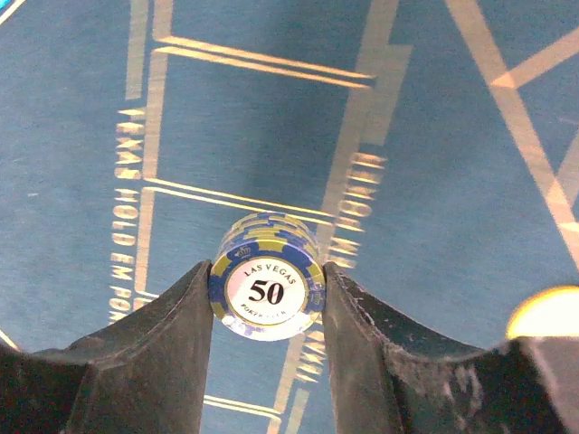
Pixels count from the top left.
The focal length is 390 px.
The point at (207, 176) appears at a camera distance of 18 cm.
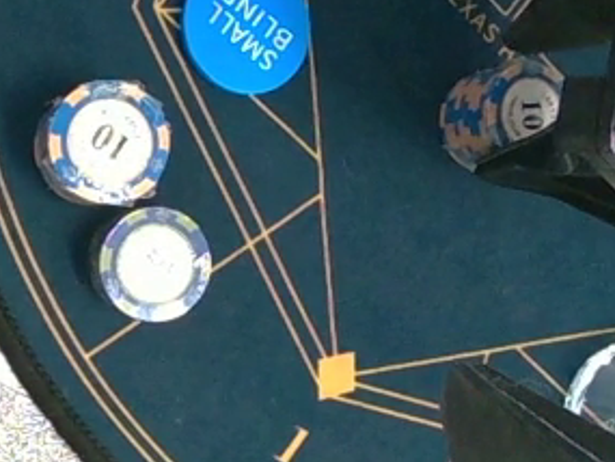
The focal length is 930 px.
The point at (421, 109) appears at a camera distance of 38 cm.
